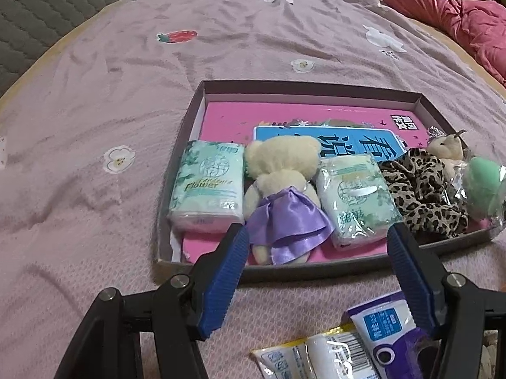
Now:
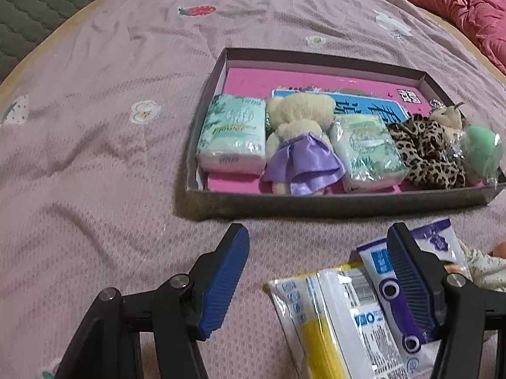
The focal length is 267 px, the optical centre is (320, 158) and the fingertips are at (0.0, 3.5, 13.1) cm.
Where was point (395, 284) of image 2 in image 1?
[390, 350]
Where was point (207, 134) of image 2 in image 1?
[179, 191]
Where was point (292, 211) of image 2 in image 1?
[275, 278]
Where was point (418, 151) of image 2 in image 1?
[415, 194]
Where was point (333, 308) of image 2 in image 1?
[323, 376]
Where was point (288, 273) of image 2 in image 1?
[274, 341]
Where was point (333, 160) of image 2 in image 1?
[318, 218]
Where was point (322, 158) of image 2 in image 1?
[305, 219]
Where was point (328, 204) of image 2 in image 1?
[314, 270]
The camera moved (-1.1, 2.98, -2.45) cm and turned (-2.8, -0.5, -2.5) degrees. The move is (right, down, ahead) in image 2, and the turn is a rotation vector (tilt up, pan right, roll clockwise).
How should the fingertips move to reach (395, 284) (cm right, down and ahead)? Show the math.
Same point in image 1: (390, 350)
Lens distortion: too large to triangulate
Depth ≈ 16.0 cm
Right of the camera ≈ 5.1 cm
Down from the camera ≈ 8.4 cm
Offset = (right, down, depth) - fingertips = (5.1, 8.4, 16.0) - (0.0, 3.5, 13.1) = (5.1, 4.9, 2.9) cm
Between the fingers? no
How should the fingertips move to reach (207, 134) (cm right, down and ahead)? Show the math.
Same point in image 1: (179, 191)
Lens distortion: too large to triangulate
Depth ≈ 19.8 cm
Right of the camera ≈ -9.0 cm
Down from the camera ≈ -1.9 cm
Offset = (right, down, depth) - fingertips = (-9.0, -1.9, 19.8) - (0.0, 3.5, 13.1) = (-9.0, -5.4, 6.7) cm
Between the fingers? no
